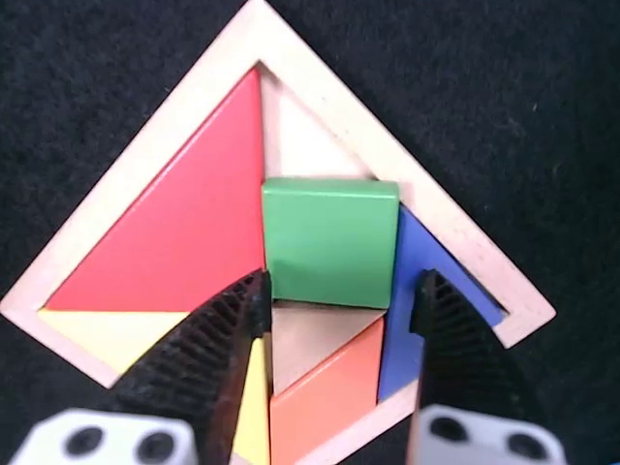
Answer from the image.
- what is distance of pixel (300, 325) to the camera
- 5.4 inches
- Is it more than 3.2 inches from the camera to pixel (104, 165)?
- yes
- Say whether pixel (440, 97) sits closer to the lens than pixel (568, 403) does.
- yes
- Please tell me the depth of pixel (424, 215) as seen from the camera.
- 4.9 inches
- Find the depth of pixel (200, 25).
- 4.3 inches
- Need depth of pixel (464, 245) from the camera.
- 5.0 inches
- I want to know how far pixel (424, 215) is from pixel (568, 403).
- 3.6 inches
